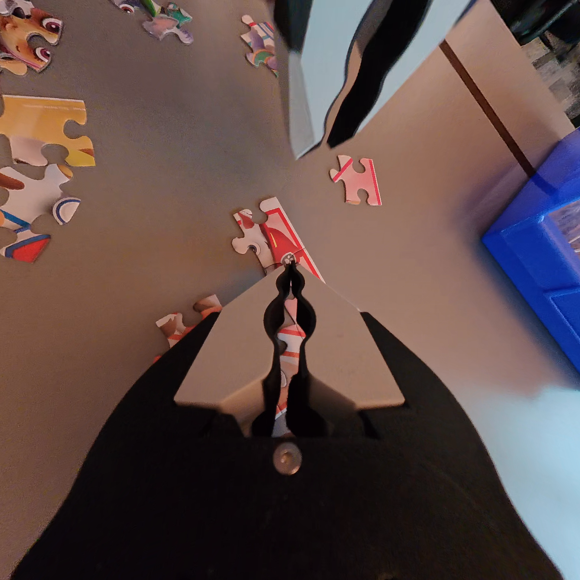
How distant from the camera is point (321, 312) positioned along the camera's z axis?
0.095m

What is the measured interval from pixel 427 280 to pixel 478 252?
73mm

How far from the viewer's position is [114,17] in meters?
0.152

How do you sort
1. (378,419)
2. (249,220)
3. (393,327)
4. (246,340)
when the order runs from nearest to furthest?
(378,419), (246,340), (249,220), (393,327)

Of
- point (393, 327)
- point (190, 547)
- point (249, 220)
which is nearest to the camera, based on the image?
point (190, 547)

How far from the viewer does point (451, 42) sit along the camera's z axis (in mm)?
279

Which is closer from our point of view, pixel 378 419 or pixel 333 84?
pixel 378 419

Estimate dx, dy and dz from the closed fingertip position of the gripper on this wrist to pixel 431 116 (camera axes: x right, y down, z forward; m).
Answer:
(0.139, -0.155, 0.086)

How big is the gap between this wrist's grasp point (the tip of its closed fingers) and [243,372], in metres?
0.091

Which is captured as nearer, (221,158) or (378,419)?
(378,419)

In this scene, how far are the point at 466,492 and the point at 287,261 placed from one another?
0.425ft

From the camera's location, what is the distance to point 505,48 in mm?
320

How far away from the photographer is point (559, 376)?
0.223 metres

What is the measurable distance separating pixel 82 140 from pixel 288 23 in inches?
5.06

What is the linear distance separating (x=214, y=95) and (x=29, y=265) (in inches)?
5.81

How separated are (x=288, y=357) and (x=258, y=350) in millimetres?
71

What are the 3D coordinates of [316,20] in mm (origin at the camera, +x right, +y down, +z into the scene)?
(8, -76, 69)

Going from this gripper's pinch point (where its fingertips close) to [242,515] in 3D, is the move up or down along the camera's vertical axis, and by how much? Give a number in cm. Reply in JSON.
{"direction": "down", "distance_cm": 5.4}

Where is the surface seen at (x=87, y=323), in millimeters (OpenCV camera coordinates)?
(-97, 16, 117)

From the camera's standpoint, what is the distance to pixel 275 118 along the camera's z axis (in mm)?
177

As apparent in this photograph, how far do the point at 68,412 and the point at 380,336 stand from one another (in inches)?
5.40

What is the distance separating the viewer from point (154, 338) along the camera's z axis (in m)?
0.125

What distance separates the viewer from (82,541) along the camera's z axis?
3.9 centimetres

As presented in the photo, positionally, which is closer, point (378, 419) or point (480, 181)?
point (378, 419)

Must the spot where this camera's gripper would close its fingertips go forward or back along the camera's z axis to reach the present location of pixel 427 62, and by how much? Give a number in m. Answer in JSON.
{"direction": "forward", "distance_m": 0.102}

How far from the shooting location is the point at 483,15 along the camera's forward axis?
317 mm

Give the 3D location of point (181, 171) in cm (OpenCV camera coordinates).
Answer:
(-6.6, -7.1, 14.6)
